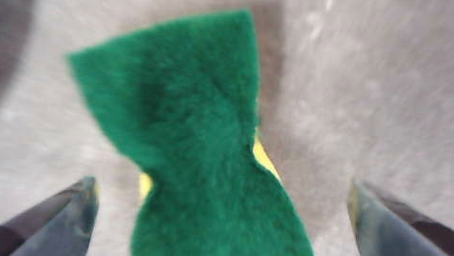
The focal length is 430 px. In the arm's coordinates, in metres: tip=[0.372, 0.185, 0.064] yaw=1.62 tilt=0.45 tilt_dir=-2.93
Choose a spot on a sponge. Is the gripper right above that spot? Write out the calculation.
Sponge: at (198, 164)
Going straight down, the gripper lands at: (227, 181)
Error right in the image ≈ -0.010 m
Error up in the image ≈ 0.005 m
Image right, in the arm's axes = (cos(yaw), sin(yaw)) = (cos(1.62), sin(1.62)) = (-0.049, 0.999)
Image up, in the arm's axes = (-sin(yaw), cos(yaw)) = (-0.999, -0.049)
Move = error right × image right + error up × image up = -0.010 × (-0.049, 0.999) + 0.005 × (-0.999, -0.049) = (-0.005, -0.010) m
Target = tip + move = (0.372, 0.185) + (-0.005, -0.010) = (0.367, 0.175) m
Distance to move = √((-0.005)² + (-0.010)²) = 0.011 m
Lined up (within 0.02 m)? 0.011 < 0.02, so yes
